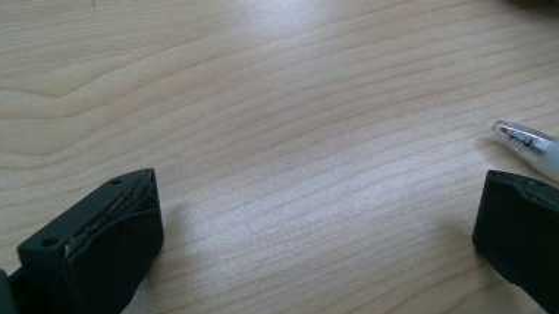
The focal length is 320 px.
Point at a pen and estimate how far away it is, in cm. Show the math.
Location: (553, 150)
Opposite edges: (539, 171), (557, 138)
Size in the image = √((557 - 539)² + (171 - 138)²) = 38 px
True size ≈ 1.1 cm
Depth = focal length × true size / size in the image = 320 × 1.1 / 38 = 9.3 cm
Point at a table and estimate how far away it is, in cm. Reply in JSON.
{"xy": [282, 110], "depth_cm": 11.4}
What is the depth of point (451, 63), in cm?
12.3
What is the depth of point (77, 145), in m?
0.11
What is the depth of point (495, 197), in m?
0.07
